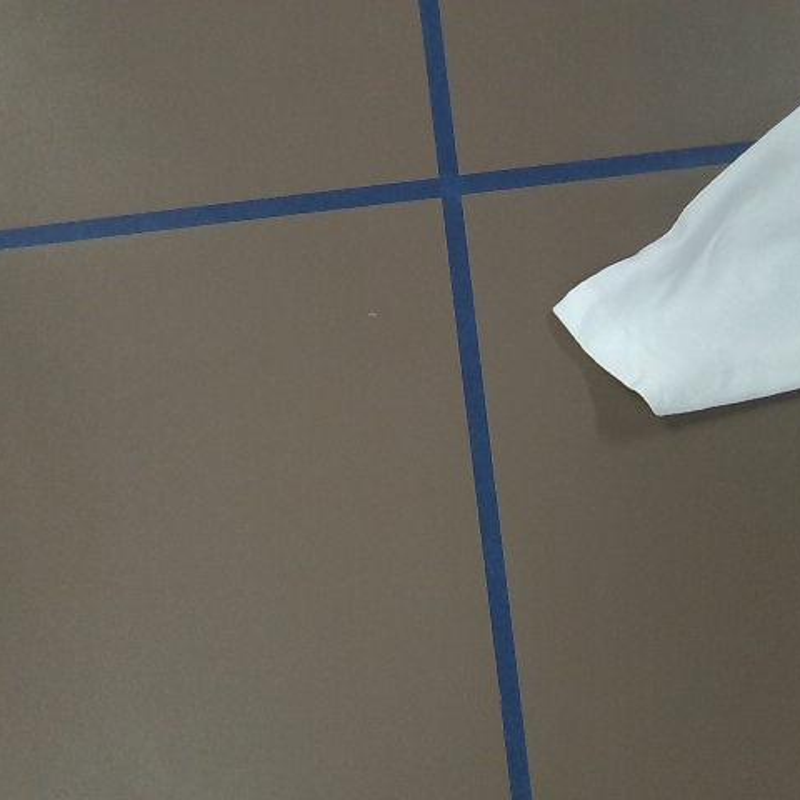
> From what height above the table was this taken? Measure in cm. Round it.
38 centimeters.
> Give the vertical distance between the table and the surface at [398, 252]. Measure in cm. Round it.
0 centimeters.
